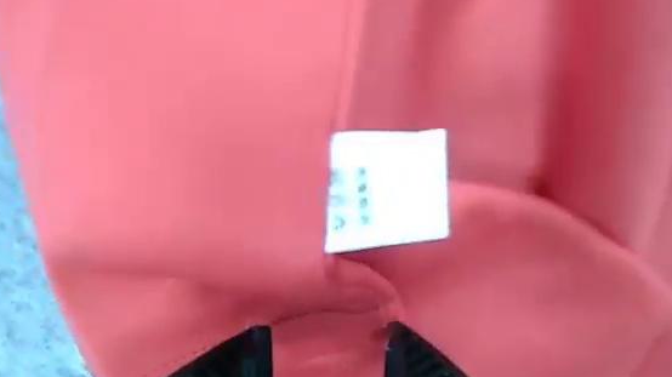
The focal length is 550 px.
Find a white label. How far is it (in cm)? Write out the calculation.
Pixel: (387, 190)
Opposite edges: (327, 193), (447, 189)
Apparent span = √((447 − 327)² + (193 − 189)²) = 120 px
Physical span ≈ 2.6 cm
Depth = focal length × physical span / apparent span = 550 × 2.6 / 120 = 11.9 cm
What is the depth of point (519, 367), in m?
0.147
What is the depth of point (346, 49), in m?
0.104
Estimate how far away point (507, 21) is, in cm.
10.5
